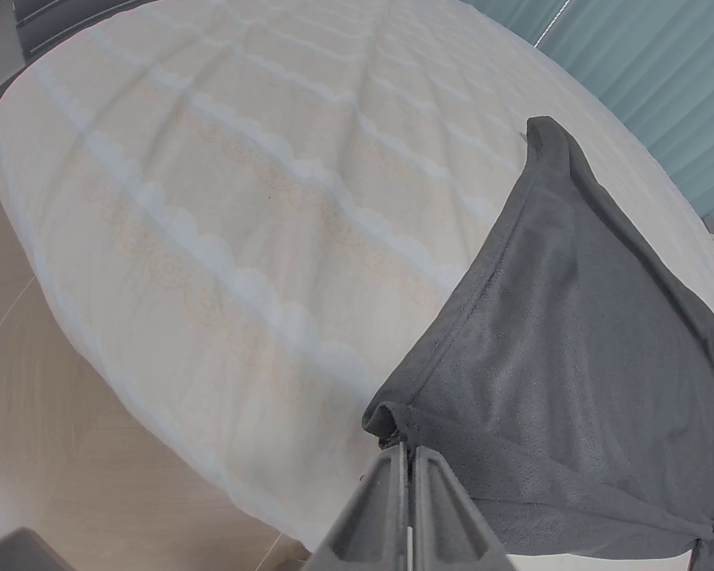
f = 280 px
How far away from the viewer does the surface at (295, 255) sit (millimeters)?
about 141 millimeters

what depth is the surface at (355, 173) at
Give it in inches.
about 6.9 inches

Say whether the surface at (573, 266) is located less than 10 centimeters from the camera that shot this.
no

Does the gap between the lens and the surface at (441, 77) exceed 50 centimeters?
no

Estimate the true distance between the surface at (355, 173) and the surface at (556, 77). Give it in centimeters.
about 86.0 centimeters

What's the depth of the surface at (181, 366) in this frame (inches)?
about 4.4 inches

